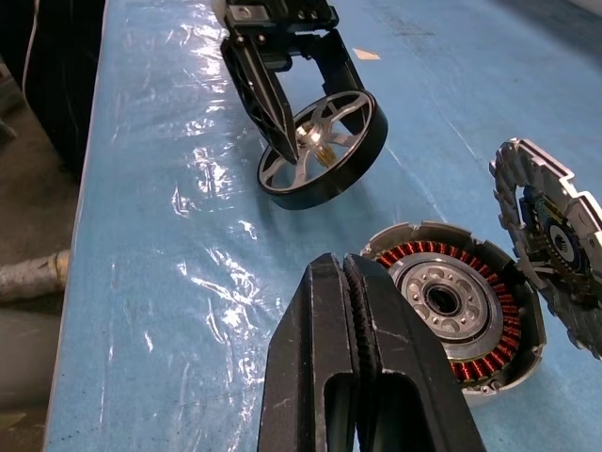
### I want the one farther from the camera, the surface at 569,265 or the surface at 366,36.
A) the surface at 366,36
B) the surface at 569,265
A) the surface at 366,36

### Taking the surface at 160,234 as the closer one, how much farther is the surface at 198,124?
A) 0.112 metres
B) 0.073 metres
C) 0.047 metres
B) 0.073 metres

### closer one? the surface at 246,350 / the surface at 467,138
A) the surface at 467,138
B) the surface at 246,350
B) the surface at 246,350

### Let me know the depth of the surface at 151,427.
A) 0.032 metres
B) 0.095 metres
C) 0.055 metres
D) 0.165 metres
D) 0.165 metres

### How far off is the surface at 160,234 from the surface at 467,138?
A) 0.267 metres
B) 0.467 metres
A) 0.267 metres

